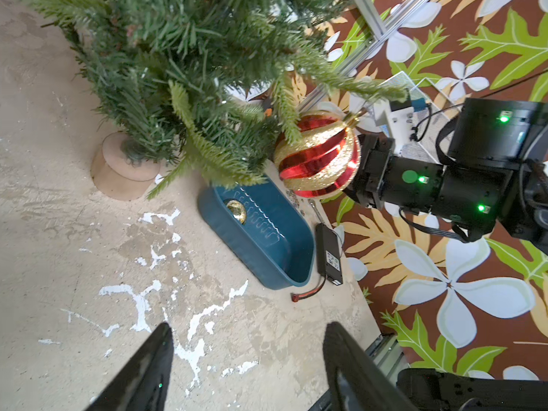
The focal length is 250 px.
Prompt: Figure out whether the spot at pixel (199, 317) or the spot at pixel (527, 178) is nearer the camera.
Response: spot at pixel (527, 178)

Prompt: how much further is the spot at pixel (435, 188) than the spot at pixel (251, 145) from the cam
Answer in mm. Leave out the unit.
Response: 62

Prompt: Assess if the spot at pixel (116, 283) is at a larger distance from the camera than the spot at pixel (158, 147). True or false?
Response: true

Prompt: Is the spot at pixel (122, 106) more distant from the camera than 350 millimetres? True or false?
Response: false

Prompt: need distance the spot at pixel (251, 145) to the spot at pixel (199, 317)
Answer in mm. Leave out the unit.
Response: 237

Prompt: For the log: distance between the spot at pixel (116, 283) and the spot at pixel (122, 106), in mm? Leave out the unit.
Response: 205

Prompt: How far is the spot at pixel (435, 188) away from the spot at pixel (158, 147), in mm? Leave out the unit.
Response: 295

